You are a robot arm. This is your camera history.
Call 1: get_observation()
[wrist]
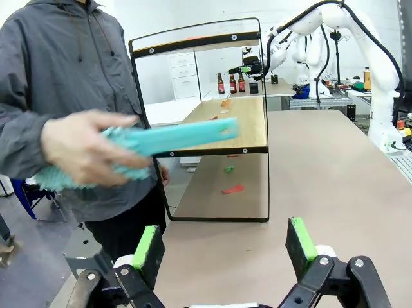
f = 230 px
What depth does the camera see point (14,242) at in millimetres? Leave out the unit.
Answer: 1568
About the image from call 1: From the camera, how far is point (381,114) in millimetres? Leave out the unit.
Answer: 814
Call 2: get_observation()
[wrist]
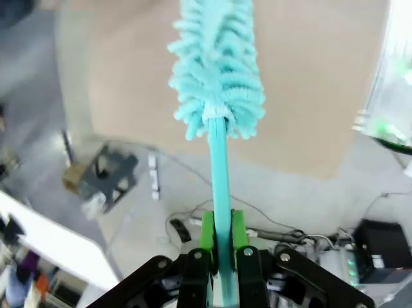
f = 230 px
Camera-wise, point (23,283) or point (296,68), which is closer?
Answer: point (296,68)
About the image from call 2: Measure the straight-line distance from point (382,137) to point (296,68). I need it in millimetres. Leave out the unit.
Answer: 358
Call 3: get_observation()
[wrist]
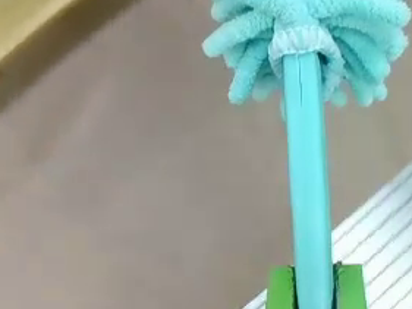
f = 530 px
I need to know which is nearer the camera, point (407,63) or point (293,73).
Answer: point (293,73)
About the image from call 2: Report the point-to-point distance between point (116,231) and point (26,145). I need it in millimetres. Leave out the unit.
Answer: 1487
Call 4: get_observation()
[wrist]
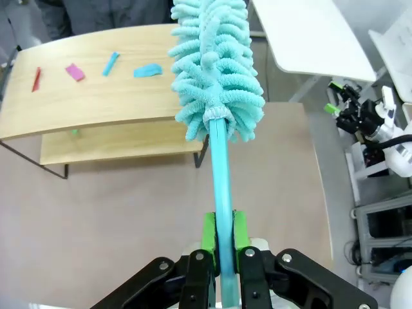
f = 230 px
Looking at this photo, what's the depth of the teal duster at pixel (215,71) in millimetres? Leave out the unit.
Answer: 129
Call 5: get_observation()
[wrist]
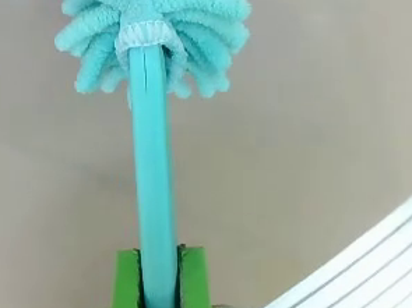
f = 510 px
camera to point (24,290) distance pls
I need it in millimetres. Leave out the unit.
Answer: 376
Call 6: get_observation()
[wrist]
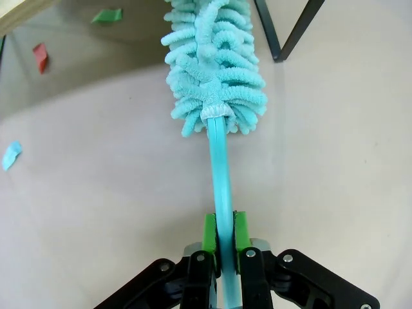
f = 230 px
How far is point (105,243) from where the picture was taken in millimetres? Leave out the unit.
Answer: 228
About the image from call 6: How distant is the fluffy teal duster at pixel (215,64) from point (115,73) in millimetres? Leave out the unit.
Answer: 151
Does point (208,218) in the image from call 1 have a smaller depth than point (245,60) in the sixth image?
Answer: No
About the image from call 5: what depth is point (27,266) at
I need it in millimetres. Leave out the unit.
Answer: 373
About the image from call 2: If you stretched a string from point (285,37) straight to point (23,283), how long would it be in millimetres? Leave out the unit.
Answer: 4692
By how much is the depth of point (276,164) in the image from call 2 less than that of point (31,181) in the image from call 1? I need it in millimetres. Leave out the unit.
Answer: 1224
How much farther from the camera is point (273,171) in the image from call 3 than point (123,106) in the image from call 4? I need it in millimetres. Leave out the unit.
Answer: 372
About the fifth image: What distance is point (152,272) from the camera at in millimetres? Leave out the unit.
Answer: 127
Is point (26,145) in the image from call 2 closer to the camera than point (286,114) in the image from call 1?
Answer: No
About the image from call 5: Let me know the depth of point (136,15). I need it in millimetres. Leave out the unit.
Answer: 124
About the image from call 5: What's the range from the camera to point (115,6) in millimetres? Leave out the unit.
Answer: 125
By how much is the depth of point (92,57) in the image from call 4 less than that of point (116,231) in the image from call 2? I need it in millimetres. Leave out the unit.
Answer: 2127
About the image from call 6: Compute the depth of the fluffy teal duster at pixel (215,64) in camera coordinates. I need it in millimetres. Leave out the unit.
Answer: 126
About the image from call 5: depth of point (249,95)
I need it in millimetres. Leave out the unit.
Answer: 367
